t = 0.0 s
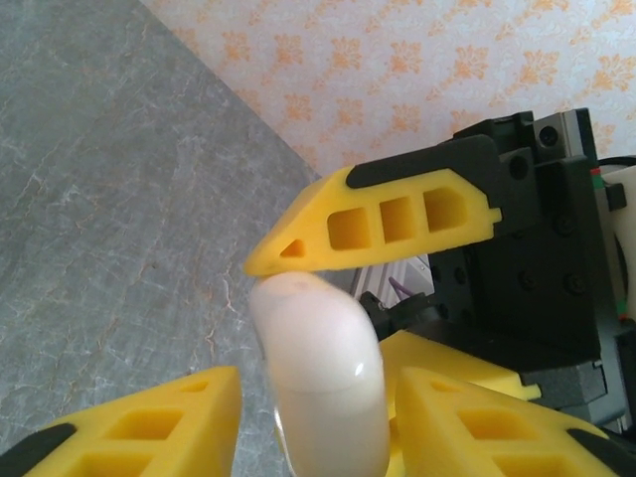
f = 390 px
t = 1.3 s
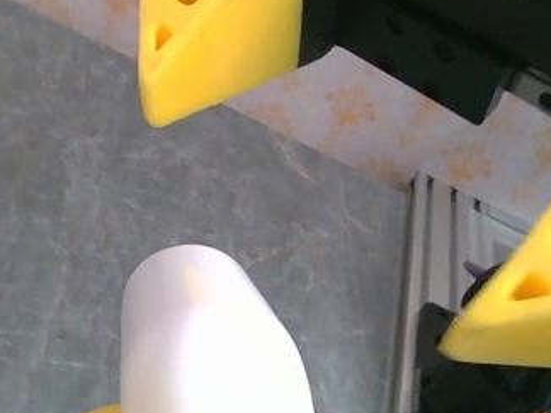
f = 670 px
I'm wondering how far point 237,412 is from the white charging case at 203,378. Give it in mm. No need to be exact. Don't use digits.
Five millimetres
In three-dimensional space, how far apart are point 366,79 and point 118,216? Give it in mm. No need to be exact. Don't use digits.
Three hundred thirty millimetres
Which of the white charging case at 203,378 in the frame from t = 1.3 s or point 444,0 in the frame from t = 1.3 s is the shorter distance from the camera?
The white charging case at 203,378 in the frame from t = 1.3 s
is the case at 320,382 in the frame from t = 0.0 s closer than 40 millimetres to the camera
No
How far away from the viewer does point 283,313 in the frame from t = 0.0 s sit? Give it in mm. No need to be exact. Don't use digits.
Seventy-six millimetres
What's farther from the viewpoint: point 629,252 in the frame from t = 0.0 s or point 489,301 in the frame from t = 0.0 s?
Point 489,301 in the frame from t = 0.0 s
